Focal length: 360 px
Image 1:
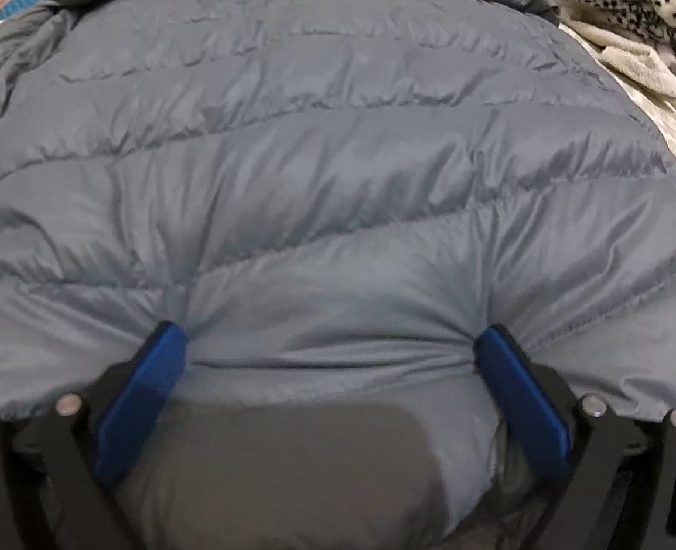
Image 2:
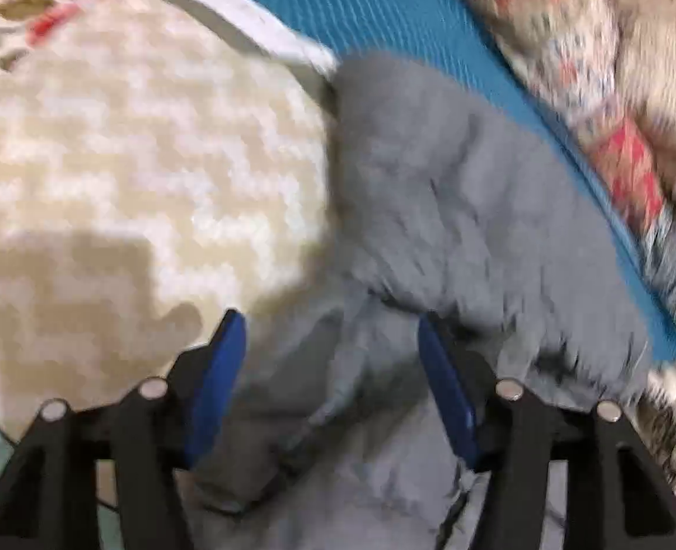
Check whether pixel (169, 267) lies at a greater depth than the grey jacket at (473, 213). no
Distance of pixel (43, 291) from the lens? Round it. approximately 0.13 m
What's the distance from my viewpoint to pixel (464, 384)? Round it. approximately 0.08 m
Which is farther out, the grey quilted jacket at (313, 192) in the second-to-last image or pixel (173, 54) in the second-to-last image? pixel (173, 54) in the second-to-last image
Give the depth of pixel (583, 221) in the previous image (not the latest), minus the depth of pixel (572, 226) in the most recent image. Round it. -0.18 m
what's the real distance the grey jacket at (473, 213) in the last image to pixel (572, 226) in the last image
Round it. approximately 0.14 m
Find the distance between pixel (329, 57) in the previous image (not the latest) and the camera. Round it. approximately 0.13 m
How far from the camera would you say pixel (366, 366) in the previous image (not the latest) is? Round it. approximately 0.10 m
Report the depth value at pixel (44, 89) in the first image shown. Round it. approximately 0.12 m
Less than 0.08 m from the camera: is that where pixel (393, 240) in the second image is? no
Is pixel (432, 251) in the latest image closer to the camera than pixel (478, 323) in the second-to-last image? no
